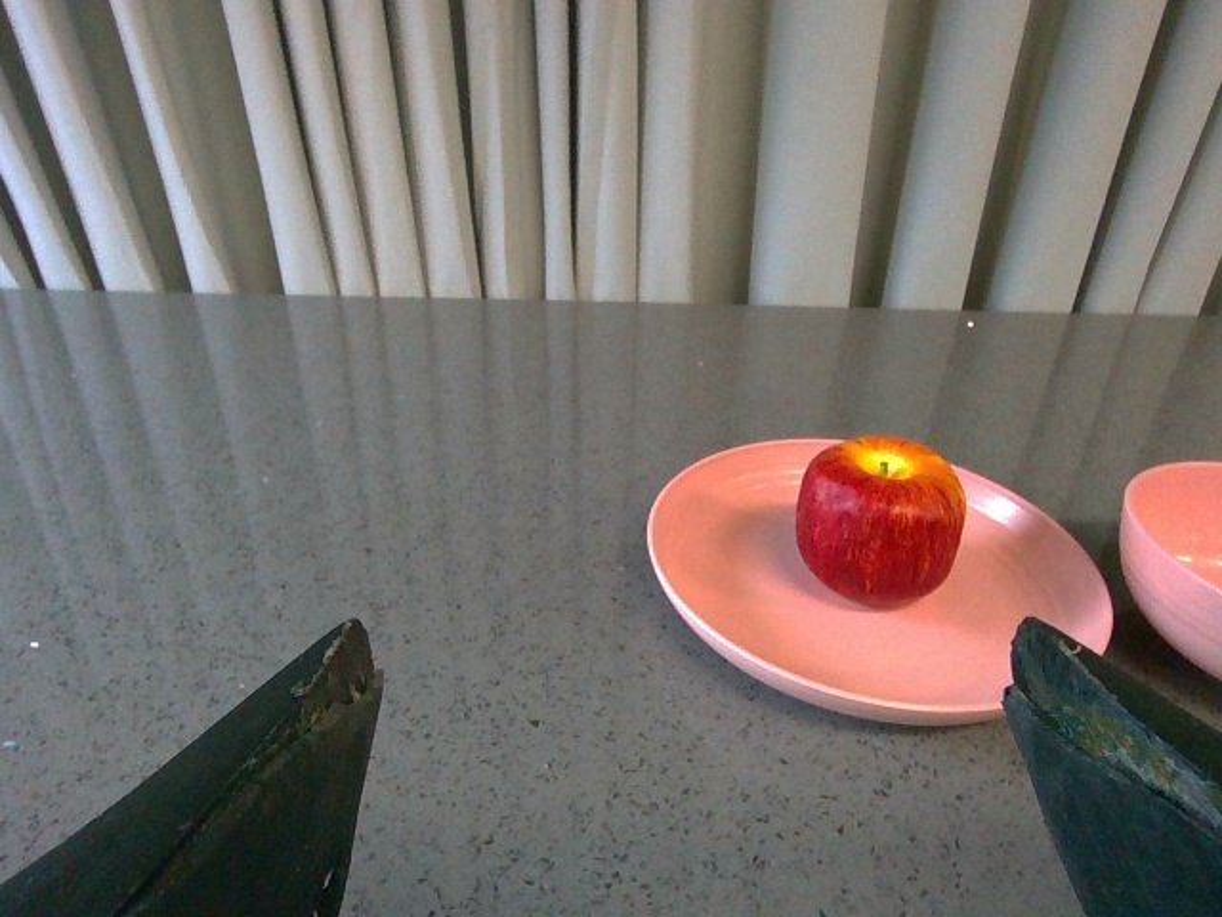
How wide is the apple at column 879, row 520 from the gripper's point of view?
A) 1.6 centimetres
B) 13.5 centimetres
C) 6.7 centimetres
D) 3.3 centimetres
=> C
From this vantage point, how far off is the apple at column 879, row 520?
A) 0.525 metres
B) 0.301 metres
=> B
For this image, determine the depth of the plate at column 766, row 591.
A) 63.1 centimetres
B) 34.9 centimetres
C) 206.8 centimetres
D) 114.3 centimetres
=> B
